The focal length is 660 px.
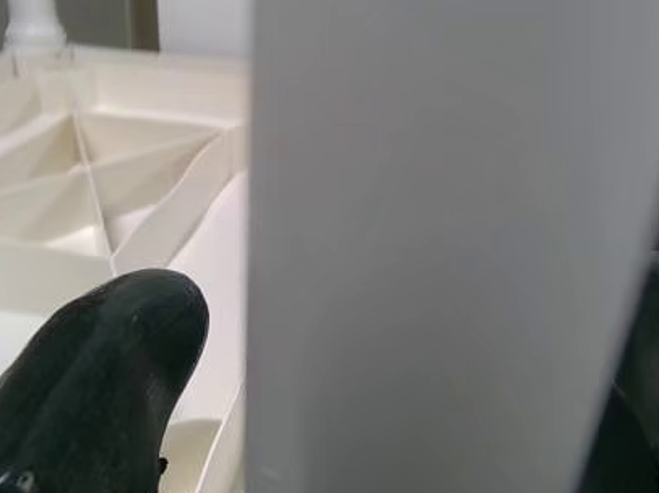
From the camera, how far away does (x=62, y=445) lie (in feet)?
0.203

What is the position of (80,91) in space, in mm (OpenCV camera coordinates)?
(-194, -121, 513)

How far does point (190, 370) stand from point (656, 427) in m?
0.058

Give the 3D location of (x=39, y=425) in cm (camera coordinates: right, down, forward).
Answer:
(-2.6, 1.6, 6.1)

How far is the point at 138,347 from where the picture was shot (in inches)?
3.01

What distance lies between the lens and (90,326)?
2.88 inches

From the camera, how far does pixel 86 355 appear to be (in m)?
0.069

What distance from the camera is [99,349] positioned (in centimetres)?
7.1

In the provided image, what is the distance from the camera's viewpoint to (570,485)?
0.248 ft

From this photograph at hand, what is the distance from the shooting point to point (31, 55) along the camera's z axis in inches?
19.08

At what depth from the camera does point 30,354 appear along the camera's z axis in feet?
0.230

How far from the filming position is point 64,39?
1.648 ft

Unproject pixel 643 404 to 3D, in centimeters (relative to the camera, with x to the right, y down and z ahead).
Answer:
(3.6, 1.8, 7.6)
